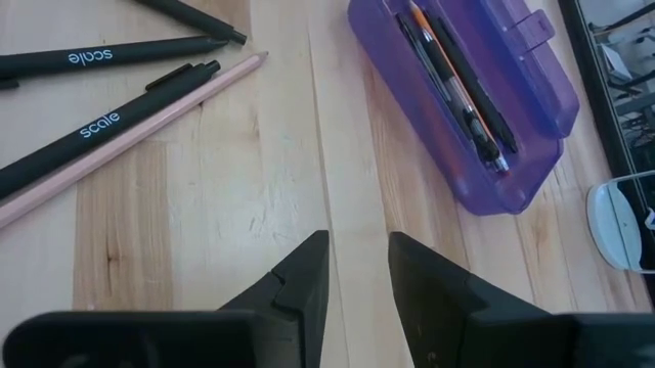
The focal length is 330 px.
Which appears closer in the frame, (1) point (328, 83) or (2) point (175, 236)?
(2) point (175, 236)

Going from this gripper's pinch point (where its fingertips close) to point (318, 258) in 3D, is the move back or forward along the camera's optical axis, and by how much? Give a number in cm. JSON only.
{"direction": "back", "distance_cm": 2.6}

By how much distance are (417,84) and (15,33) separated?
0.753ft

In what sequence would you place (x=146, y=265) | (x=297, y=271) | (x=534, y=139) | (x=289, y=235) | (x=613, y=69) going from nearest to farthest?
(x=297, y=271), (x=146, y=265), (x=289, y=235), (x=534, y=139), (x=613, y=69)

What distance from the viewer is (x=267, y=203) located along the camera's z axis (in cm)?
19.7

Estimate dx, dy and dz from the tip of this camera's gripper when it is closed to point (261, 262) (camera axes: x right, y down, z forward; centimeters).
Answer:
(-4.8, 2.4, 7.8)

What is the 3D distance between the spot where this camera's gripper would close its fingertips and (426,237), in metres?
0.16

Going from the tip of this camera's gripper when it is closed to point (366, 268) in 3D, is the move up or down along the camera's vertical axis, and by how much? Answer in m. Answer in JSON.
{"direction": "down", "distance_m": 0.036}

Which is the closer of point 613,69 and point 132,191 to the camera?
point 132,191

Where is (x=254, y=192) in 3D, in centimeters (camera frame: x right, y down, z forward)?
(-4.3, 0.3, 19.5)

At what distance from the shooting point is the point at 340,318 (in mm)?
202

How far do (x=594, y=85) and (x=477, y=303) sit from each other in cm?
56.2

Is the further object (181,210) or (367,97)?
(367,97)

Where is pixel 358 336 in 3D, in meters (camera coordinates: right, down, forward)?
(0.019, 0.093, 0.205)

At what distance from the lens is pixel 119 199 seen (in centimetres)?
16.0

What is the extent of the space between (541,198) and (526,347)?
1.191 feet

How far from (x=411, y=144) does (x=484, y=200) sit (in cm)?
7.1

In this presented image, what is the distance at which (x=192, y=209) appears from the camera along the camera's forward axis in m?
0.18

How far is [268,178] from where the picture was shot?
0.661 feet

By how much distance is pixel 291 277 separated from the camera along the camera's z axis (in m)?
0.07

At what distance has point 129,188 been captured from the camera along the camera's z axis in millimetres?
163

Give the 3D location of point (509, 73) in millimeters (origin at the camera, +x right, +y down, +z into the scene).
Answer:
(177, -112, 323)

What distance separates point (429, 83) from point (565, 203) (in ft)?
0.83

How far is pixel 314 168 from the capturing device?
0.718 ft

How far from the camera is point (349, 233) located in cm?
22.0

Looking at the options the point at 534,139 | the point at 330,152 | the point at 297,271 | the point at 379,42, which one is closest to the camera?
the point at 297,271

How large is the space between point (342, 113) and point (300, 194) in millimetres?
72
